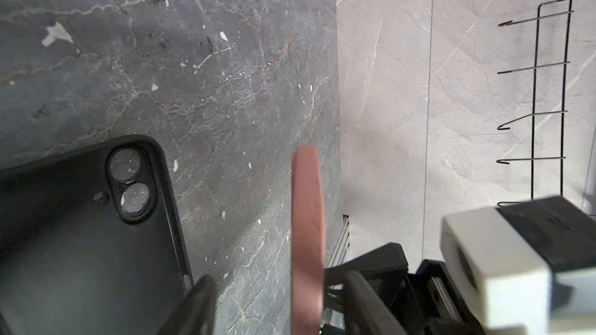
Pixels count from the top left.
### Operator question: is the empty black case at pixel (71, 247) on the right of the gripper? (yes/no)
no

